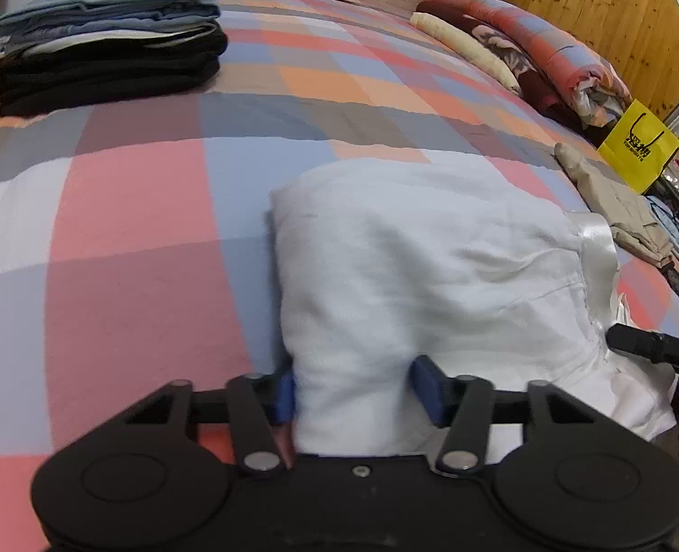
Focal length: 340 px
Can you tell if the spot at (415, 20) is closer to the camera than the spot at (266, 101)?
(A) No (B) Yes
A
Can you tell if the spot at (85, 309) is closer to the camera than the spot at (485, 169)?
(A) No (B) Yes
B
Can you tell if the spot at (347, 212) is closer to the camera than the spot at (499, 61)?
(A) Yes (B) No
A
